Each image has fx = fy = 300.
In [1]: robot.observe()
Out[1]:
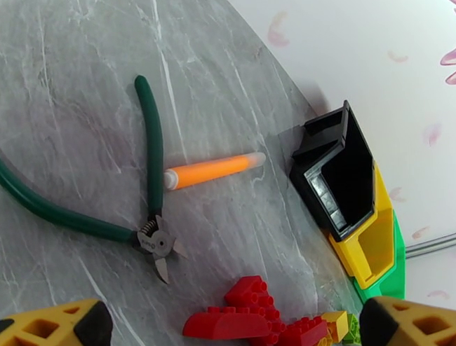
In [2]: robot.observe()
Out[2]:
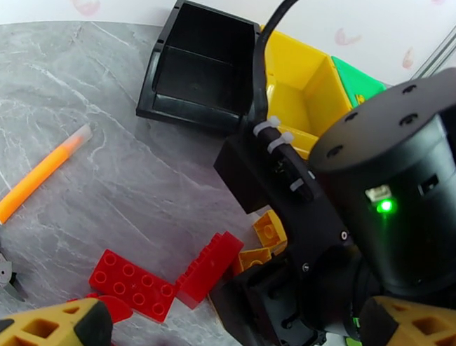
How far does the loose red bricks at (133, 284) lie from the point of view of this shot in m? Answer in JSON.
{"value_m": 0.198}
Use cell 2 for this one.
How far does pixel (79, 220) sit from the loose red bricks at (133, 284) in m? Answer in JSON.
{"value_m": 0.077}
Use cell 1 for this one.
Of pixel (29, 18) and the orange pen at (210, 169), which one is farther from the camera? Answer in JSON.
{"value": "orange pen at (210, 169)"}
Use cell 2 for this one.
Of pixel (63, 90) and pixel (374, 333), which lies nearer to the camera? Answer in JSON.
{"value": "pixel (374, 333)"}
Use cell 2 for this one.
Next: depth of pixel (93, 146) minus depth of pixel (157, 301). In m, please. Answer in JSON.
{"value_m": 0.072}
